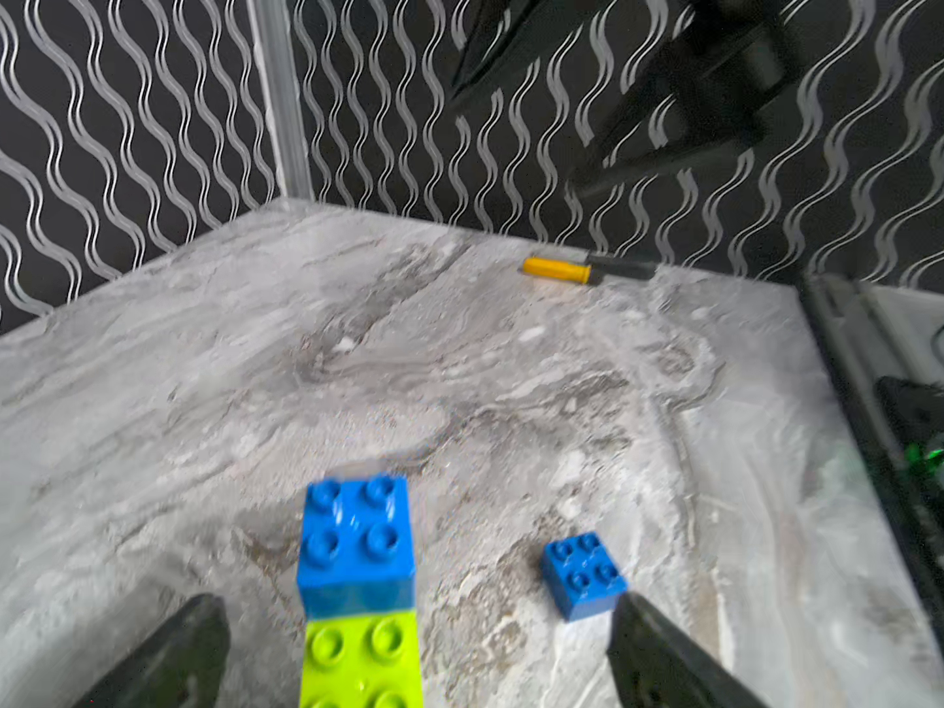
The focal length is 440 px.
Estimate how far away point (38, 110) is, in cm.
42.1
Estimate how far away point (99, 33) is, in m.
0.457
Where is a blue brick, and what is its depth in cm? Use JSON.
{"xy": [356, 562], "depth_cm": 11.2}
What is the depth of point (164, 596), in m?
0.234
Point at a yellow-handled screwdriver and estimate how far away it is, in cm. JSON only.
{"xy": [600, 265], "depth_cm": 50.5}
